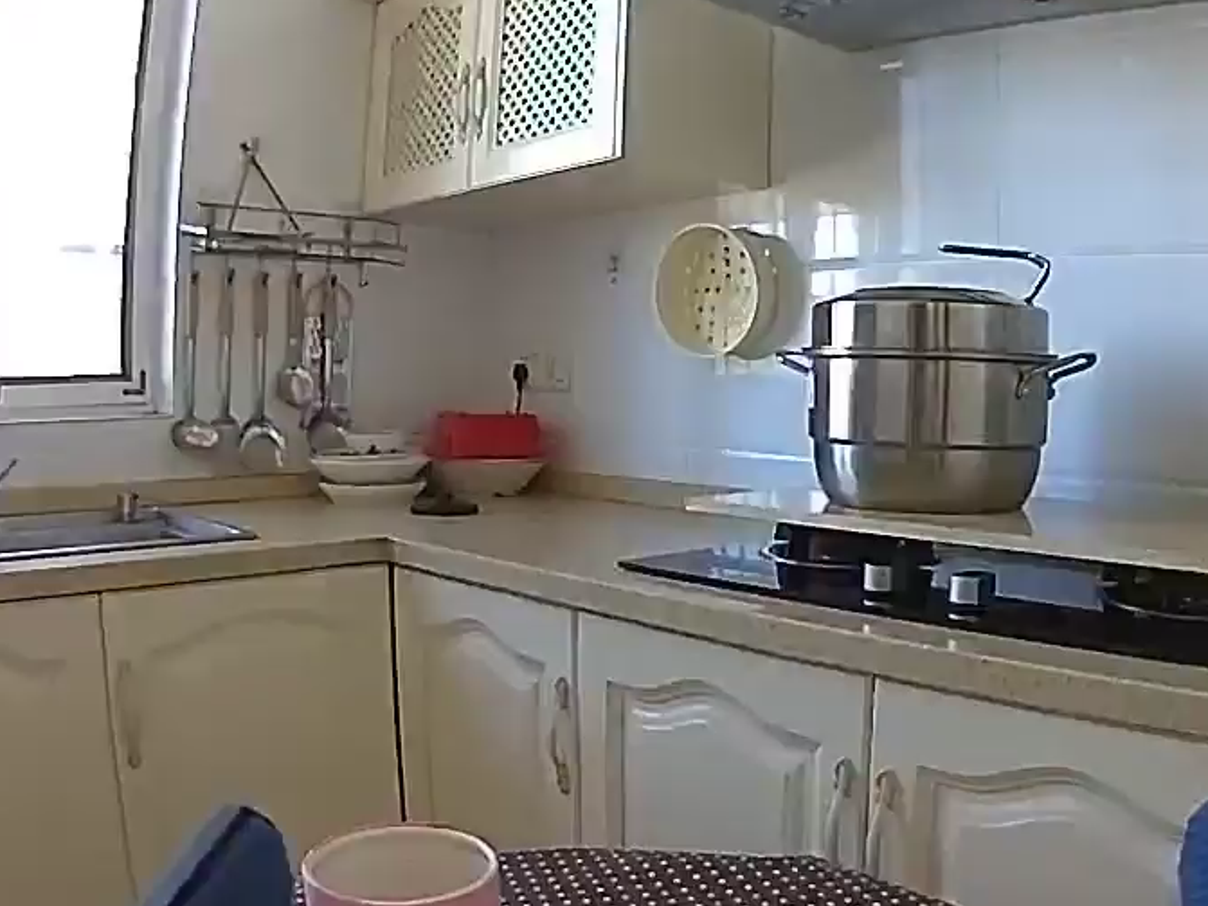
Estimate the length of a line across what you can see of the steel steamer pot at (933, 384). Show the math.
Real size ≈ 29.6 cm
Opposite edges: (813, 452), (1050, 346)
Size in pixels = sqrt((1050 - 813)^2 + (452 - 346)^2) = 260 px
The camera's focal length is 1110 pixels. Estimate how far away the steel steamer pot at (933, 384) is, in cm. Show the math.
Distance = focal length * real size / size in pixels = 1110 * 29.6 / 260 = 126.4 cm
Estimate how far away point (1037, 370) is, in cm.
120.4
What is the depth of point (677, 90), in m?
1.616
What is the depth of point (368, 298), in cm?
208.6
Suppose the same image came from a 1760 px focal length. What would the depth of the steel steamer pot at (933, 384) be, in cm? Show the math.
Distance = focal length * real size / size in pixels = 1760 * 29.6 / 260 = 200.4 cm
